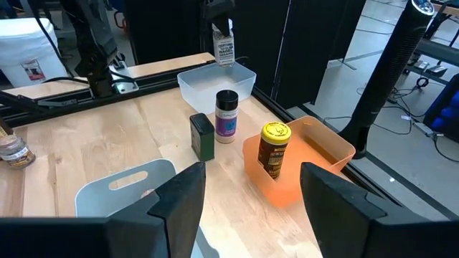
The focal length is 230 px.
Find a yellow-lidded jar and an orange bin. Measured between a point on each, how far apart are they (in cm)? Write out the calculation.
Yellow-lidded jar: at (276, 132), depth ≈ 38.6 cm
Orange bin: at (316, 146), depth ≈ 50.0 cm
Offset across the image ≈ 11.4 cm
Depth offset = 50.0 − 38.6 = 11.4 cm
Straight-line distance = √(offset across the image² + depth offset²) = √(11.4² + 11.4²) = 16.1 cm
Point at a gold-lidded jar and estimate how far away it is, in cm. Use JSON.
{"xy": [16, 154], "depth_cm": 41.4}
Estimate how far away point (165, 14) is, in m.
1.317
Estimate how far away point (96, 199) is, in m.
0.337
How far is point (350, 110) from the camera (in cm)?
214.4
